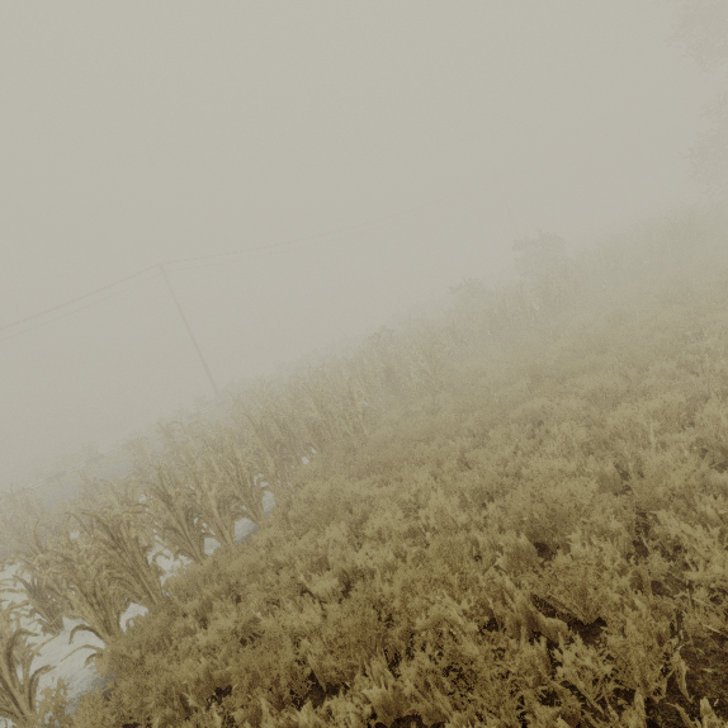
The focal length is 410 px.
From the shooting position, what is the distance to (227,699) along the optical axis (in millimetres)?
4047

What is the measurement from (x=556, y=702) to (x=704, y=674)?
1009 mm

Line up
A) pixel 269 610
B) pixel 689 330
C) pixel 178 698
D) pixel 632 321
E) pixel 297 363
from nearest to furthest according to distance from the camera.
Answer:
pixel 178 698 → pixel 269 610 → pixel 689 330 → pixel 632 321 → pixel 297 363

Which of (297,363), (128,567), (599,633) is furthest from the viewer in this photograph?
(297,363)

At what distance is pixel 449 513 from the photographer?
195 inches

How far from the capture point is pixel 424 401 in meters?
9.84

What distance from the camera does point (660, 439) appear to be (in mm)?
5219

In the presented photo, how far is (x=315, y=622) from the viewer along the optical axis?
419 cm

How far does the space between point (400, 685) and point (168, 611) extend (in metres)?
3.77

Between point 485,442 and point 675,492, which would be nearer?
point 675,492

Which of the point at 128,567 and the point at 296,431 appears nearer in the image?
the point at 128,567

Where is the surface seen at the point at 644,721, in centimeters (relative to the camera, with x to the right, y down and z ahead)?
(175, 223, 254)

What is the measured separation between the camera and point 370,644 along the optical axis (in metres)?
3.77

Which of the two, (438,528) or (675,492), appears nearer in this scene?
(675,492)

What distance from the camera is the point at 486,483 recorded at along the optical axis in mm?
5509

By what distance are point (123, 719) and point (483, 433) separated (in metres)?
6.95

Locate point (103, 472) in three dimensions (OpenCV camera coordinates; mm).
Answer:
(-13564, 5677, 20417)

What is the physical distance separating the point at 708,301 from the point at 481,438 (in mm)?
6845

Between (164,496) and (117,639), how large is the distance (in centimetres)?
255

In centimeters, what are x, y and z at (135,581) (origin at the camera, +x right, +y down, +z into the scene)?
(-348, 332, 593)

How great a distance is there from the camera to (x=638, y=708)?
8.11 feet

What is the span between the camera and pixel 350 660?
12.0 feet
